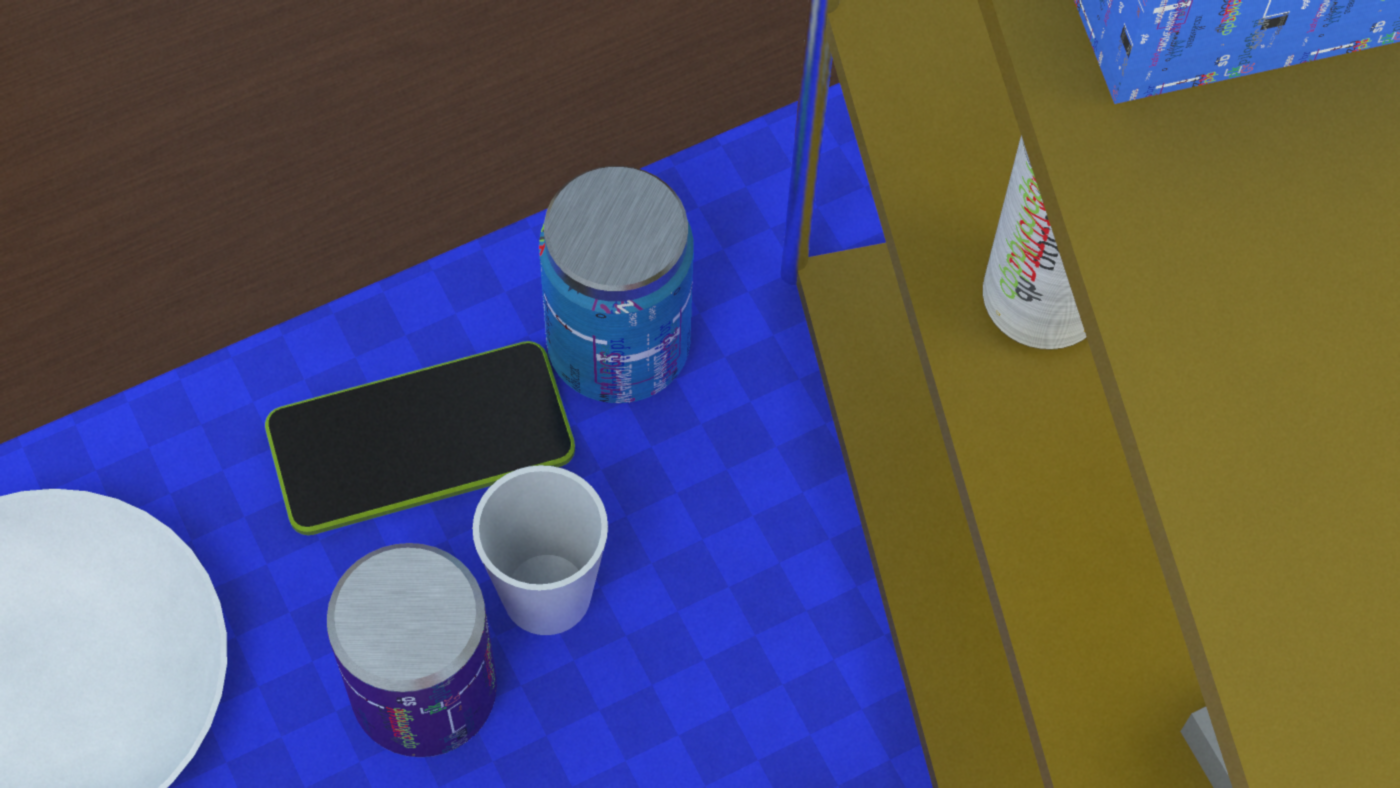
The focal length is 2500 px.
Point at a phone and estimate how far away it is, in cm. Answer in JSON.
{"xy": [417, 437], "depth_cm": 131.9}
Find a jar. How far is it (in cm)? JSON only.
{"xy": [617, 283], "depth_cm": 122.4}
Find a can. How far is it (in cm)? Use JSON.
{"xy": [413, 649], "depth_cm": 116.1}
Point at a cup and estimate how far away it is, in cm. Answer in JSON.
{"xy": [542, 545], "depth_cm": 128.7}
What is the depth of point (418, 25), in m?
2.296
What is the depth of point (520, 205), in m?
2.216
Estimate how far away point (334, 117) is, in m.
2.252
